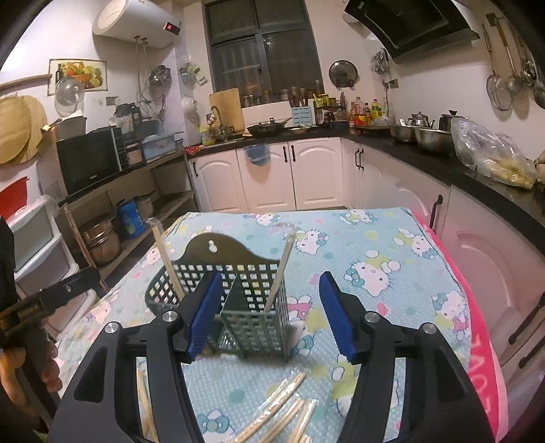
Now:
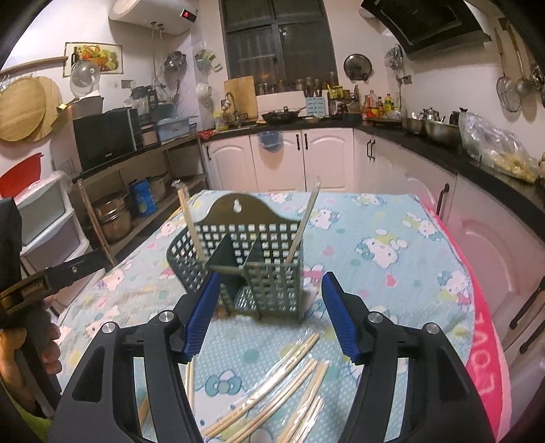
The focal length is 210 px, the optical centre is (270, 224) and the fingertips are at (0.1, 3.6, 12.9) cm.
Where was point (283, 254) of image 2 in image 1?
[265, 292]
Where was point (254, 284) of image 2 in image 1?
[235, 329]
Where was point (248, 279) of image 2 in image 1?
[228, 325]
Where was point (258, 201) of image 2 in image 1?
[234, 241]
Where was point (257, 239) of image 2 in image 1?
[237, 278]
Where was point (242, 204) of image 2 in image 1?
[217, 245]
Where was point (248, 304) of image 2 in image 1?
[232, 345]
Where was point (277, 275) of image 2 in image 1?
[257, 322]
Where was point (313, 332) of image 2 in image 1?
[299, 371]
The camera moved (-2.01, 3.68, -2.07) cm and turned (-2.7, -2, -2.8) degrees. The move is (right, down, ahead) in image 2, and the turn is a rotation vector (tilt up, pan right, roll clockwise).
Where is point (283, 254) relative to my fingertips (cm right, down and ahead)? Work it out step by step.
In image 1: (265, 292)
Lens distortion: too large to triangulate
Depth ≈ 30.1 cm
Right of the camera = (x - centre x) × depth / focal length = (283 - 270) × 30.1 / 210 = 1.9 cm
Down from the camera = (y - centre y) × depth / focal length = (254 - 224) × 30.1 / 210 = 4.3 cm
From the fingertips = (right, down, depth) - fingertips = (1.9, 4.3, 30.1) - (0.1, 3.6, 12.9) = (1.8, 0.7, 17.2) cm
Would the fingertips close on that exact spot? no
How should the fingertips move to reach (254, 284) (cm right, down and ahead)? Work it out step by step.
In image 1: (235, 329)
Lens distortion: too large to triangulate
Depth ≈ 25.0 cm
Right of the camera ≈ -2.0 cm
Down from the camera ≈ 7.4 cm
From the fingertips = (right, down, depth) - fingertips = (-2.0, 7.4, 25.0) - (0.1, 3.6, 12.9) = (-2.1, 3.8, 12.1) cm
Would the fingertips close on that exact spot? no
